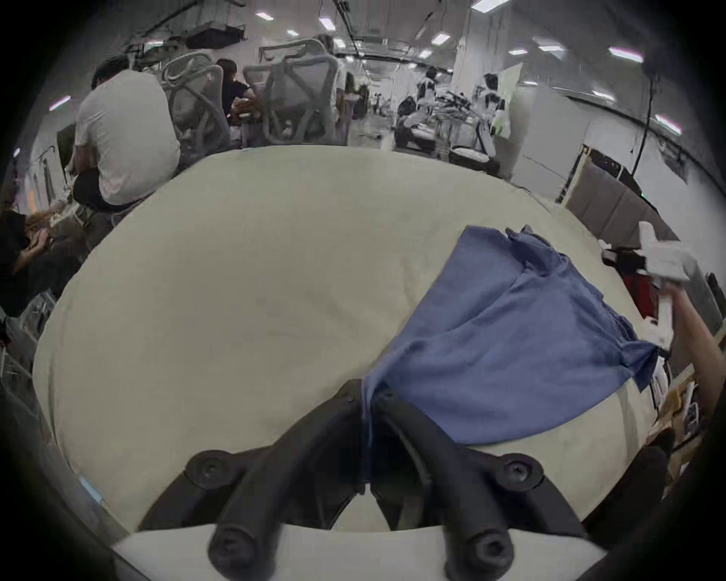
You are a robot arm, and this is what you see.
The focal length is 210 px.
From the point at x=389, y=233 to the shirt at x=511, y=345 it is 25.4 cm.
Comparing the point at x=387, y=133 and the point at x=213, y=314, the smaller distance from the camera belongs to the point at x=213, y=314.
The estimated depth of the shirt at x=511, y=345 from the camera is 18.9 cm.
From the lens, the point at x=469, y=291 is about 23.3 cm away.
The point at x=389, y=233 appears at a camera distance of 35.5 cm.
